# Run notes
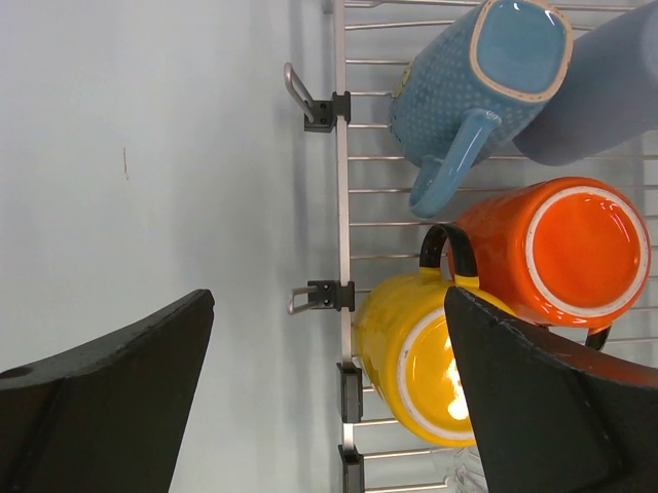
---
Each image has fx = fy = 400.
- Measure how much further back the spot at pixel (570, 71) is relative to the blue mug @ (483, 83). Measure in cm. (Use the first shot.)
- 4.6 centimeters
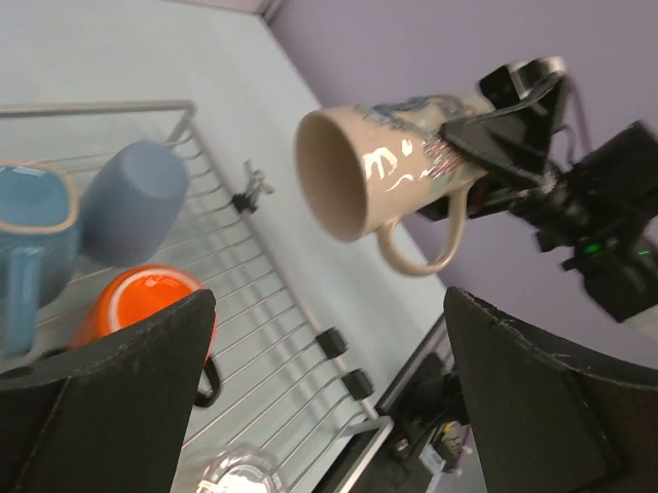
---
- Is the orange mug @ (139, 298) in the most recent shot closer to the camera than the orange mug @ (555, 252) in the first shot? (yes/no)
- No
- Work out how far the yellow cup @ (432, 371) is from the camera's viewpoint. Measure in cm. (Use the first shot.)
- 19.7 centimeters
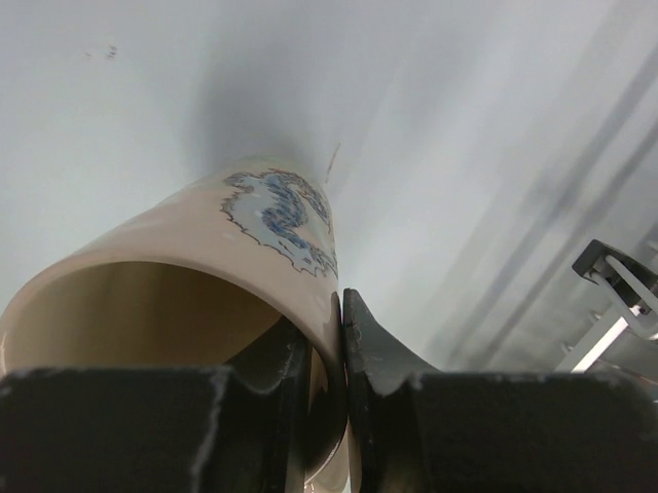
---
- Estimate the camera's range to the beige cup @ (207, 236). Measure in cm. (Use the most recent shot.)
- 9.6 centimeters
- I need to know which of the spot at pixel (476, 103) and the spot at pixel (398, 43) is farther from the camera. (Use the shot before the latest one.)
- The spot at pixel (398, 43)
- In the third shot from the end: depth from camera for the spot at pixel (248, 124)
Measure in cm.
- 31.8 centimeters
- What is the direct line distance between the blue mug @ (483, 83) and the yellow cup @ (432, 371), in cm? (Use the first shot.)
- 14.0 centimeters
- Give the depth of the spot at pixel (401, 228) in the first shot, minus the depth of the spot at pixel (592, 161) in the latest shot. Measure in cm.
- 9.8 centimeters
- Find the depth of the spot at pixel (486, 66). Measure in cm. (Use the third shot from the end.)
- 18.7 centimeters
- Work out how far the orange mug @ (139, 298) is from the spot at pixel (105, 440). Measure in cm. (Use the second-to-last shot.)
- 21.6 centimeters
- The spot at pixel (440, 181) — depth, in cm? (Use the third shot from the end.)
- 22.4 centimeters
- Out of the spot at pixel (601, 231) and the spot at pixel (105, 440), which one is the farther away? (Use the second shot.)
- The spot at pixel (601, 231)
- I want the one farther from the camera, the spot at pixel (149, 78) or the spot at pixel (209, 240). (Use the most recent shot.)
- The spot at pixel (149, 78)
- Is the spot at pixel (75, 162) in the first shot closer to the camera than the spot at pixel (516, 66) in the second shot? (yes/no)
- Yes
